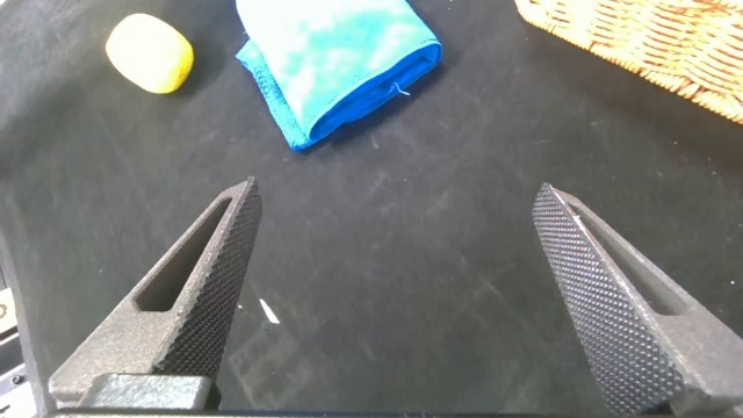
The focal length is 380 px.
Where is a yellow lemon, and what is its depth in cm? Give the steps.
Location: (148, 48)
Opposite edges: (113, 28), (186, 77)
Size in pixels = √((186 − 113)² + (77 − 28)²) = 88 px
Physical size ≈ 7.5 cm
Depth = focal length × physical size ÷ size in pixels = 380 × 7.5 ÷ 88 = 32.4 cm
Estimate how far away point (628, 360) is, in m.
0.084
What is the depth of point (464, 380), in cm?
20.3
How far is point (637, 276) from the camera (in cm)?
9.3
